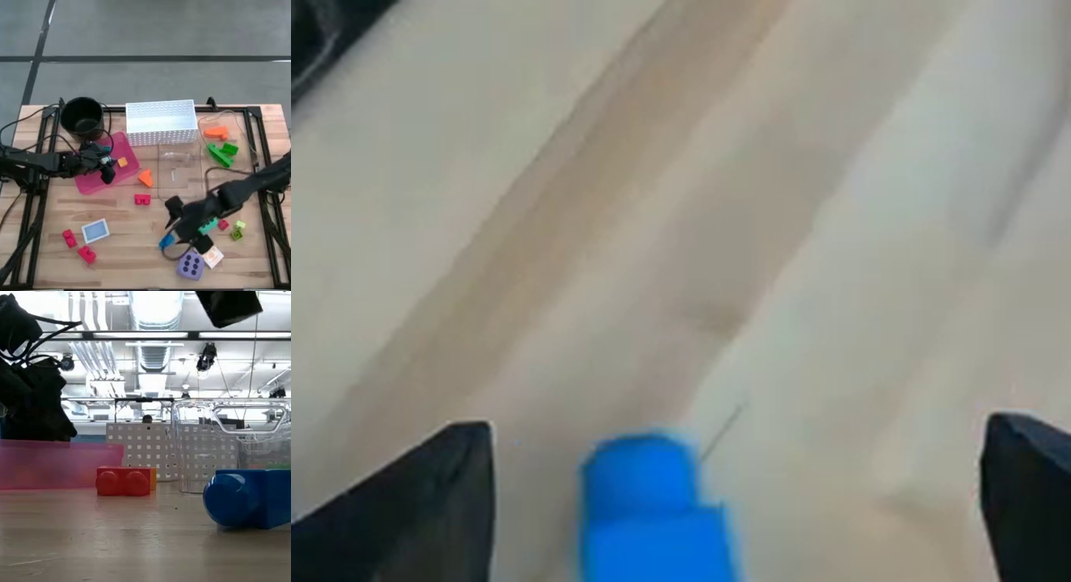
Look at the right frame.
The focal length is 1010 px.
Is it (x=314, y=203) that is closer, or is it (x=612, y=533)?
(x=612, y=533)

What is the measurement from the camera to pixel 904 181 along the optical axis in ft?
0.972

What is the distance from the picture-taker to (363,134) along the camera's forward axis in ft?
0.931

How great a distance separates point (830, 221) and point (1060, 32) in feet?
0.353

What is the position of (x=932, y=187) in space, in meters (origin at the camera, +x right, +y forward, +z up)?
(0.073, 0.296, 0.030)

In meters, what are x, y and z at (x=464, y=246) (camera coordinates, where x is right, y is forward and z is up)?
(-0.059, 0.273, 0.012)

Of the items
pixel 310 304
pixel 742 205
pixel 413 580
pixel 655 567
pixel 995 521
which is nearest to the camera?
pixel 413 580

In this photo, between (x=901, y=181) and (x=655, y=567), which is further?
(x=901, y=181)

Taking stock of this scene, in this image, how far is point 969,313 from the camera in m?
0.280

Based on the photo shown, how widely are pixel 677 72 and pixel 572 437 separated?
0.117m

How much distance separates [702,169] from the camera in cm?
29.1

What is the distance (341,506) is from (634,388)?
0.588ft

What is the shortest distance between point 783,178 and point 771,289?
3.6cm

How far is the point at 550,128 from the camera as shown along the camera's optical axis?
291 mm

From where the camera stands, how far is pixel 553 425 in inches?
10.04

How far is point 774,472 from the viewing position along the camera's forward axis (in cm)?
25.6

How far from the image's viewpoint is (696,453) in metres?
0.256

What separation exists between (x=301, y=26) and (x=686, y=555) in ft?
0.561

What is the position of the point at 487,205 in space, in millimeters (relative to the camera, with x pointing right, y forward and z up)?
(-53, 279, 23)

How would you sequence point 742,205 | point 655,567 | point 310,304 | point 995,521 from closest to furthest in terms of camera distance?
1. point 995,521
2. point 655,567
3. point 310,304
4. point 742,205

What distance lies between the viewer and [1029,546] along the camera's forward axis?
96 mm

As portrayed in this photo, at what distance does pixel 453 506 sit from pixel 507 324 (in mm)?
179
